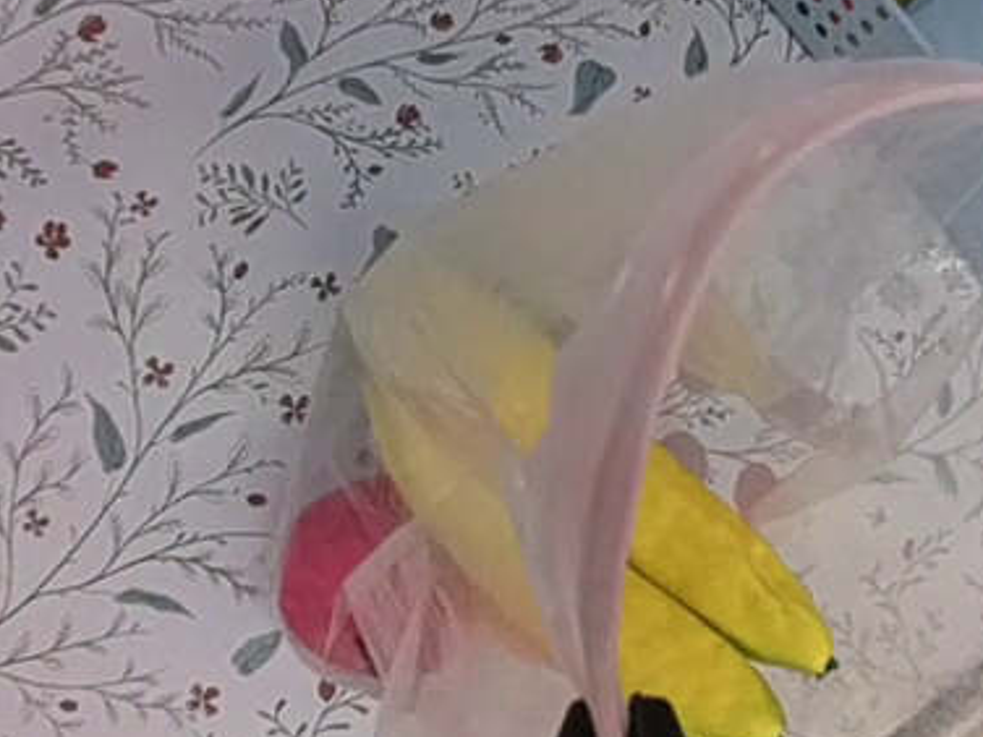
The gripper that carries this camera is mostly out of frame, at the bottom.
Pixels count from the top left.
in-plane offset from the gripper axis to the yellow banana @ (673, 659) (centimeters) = right by 1.3, down by 8.2
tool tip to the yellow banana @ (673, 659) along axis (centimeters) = 8.1
